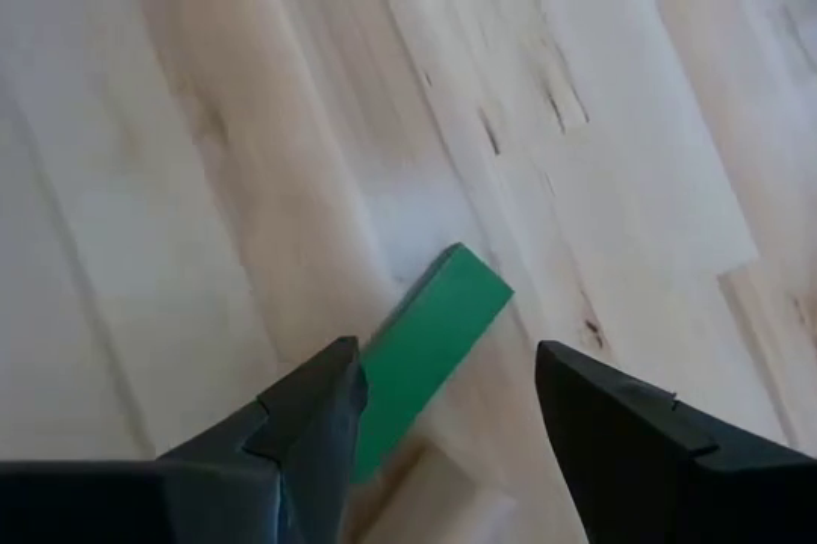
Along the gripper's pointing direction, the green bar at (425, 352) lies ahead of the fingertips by 3 centimeters.
